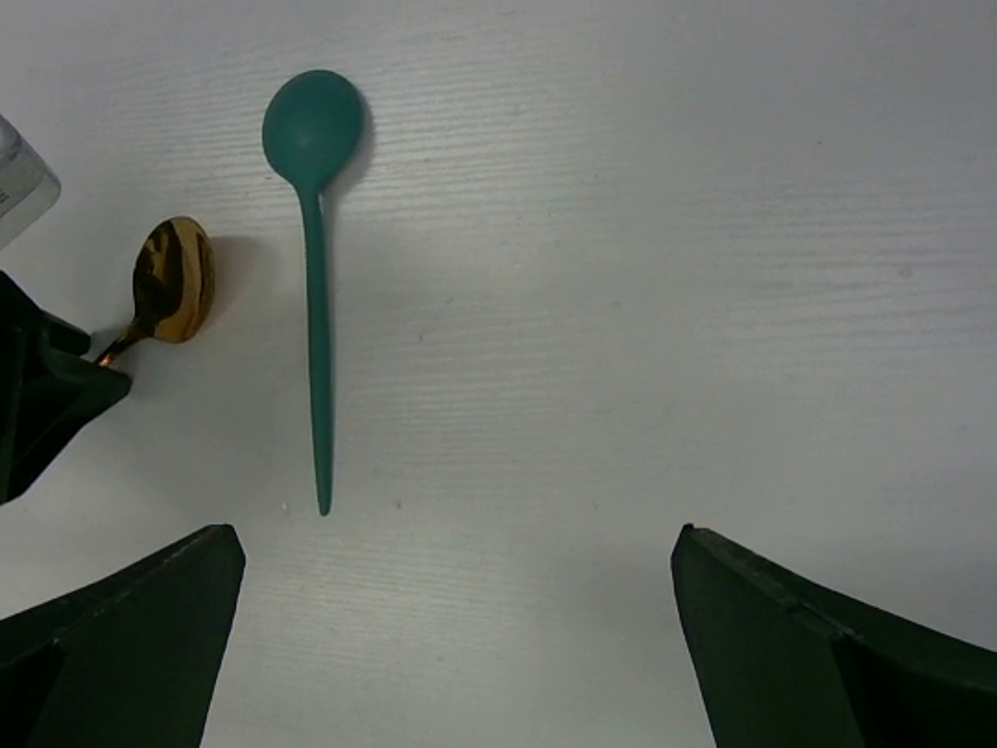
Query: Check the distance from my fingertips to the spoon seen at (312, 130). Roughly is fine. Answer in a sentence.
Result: Distance from the claw tips to the spoon seen at (312, 130) is estimated at 0.19 m.
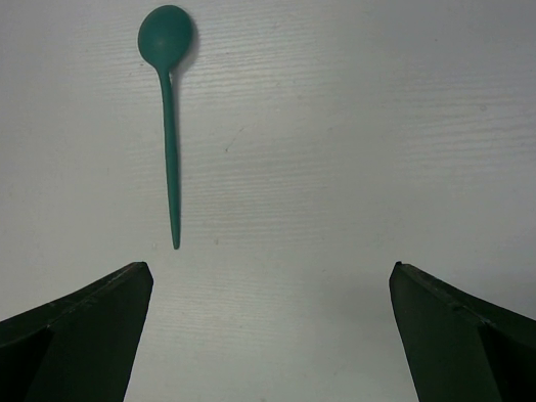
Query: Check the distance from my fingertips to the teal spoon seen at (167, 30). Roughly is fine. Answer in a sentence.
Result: Distance from the claw tips to the teal spoon seen at (167, 30) is estimated at 0.21 m.
